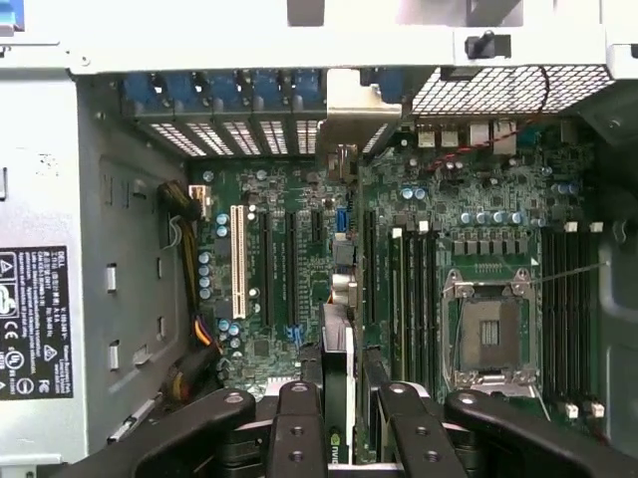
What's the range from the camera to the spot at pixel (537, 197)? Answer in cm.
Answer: about 31.5cm
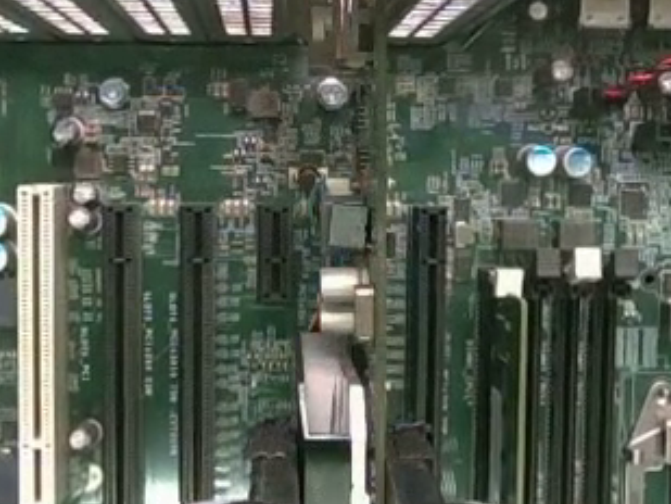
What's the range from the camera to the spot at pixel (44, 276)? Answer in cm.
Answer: about 21.5cm
